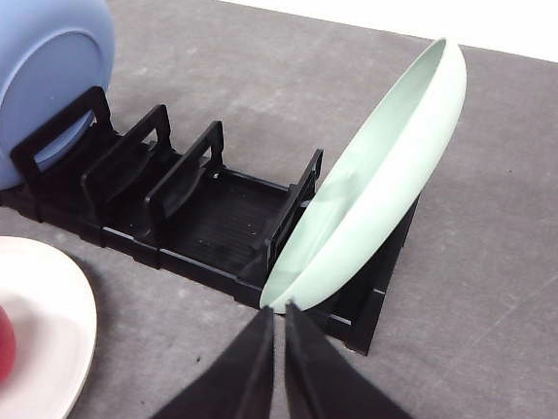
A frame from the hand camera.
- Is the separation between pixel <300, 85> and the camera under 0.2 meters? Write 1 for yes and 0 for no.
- 0
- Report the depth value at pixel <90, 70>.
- About 38.4 centimeters.
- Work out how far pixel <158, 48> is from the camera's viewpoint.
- Close to 60.1 centimeters.
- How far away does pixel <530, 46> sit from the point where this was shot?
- Roughly 57.2 centimeters.
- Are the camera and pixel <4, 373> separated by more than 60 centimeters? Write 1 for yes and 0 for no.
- 0
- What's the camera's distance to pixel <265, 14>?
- Roughly 66.8 centimeters from the viewpoint.
